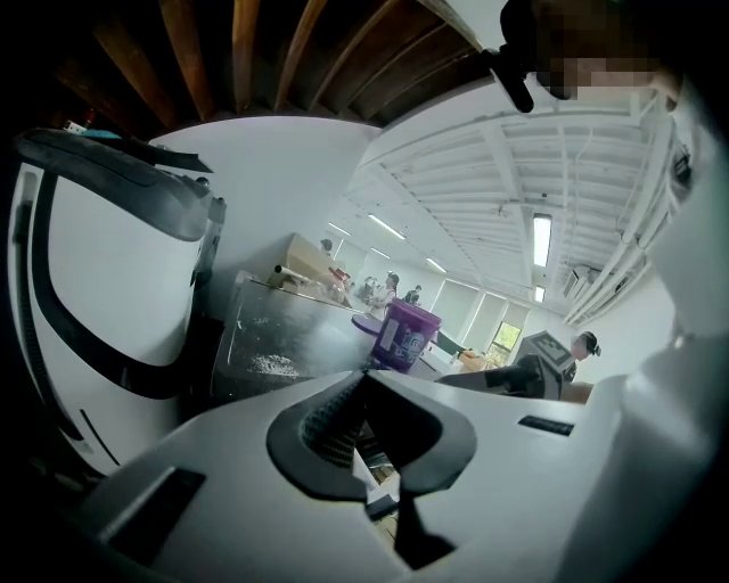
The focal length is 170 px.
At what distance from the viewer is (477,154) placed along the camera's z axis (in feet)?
4.299

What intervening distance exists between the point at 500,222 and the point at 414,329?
9.239ft

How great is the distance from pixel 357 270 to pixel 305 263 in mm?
3972

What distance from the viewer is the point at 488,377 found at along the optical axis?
152 mm

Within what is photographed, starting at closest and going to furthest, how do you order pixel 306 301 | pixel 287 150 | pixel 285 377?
pixel 285 377 → pixel 306 301 → pixel 287 150

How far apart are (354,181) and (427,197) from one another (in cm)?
143.8

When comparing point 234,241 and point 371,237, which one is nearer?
point 234,241

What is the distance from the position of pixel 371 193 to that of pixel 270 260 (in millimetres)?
2669

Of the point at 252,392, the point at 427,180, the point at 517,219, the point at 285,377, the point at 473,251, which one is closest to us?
the point at 252,392

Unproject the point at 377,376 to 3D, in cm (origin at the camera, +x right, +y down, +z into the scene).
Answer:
(0.9, 5.4, 9.7)

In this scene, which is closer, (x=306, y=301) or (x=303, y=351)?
(x=303, y=351)

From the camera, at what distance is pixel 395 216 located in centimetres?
383.5

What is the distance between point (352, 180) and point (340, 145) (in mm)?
1868

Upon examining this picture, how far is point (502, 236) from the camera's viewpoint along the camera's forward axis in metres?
2.386

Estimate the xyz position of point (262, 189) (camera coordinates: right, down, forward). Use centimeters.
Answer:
(-80.4, -78.9, 115.4)

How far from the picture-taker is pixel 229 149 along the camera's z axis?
0.881 metres

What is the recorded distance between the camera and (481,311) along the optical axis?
4719mm

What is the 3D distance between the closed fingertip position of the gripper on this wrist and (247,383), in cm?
18.6

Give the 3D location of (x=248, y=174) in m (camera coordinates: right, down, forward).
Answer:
(-0.885, -0.880, 1.048)

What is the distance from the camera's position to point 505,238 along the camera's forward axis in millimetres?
2407

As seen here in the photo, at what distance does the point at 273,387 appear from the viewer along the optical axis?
19.9cm

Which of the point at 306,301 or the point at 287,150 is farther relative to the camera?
the point at 287,150

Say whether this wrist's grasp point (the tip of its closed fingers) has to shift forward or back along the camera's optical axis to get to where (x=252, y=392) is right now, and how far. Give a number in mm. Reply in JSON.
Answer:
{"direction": "forward", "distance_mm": 63}

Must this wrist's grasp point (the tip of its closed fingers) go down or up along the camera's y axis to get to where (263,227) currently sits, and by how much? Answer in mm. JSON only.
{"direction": "up", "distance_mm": 561}

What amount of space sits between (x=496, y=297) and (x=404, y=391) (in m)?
5.956

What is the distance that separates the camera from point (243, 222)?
117.1 cm

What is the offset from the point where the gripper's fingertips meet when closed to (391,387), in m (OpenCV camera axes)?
(0.007, 0.000, -0.027)
